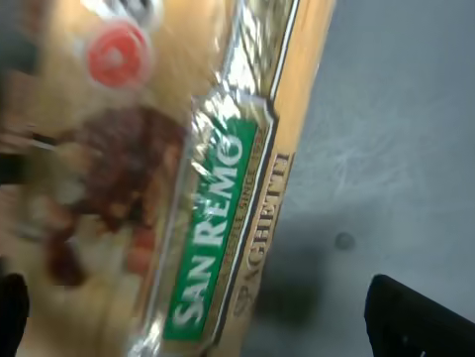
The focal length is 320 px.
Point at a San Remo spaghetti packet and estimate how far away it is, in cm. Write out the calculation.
Pixel: (167, 110)
Opposite edges: (29, 156), (283, 190)
Span in the image = √((283 − 29)² + (190 − 156)²) = 256 px
Physical span ≈ 8.3 cm
Distance from the camera = focal length × physical span ÷ span in the image = 320 × 8.3 ÷ 256 = 10.4 cm
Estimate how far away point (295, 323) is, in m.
0.131
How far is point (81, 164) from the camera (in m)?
0.100
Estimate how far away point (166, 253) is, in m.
0.097
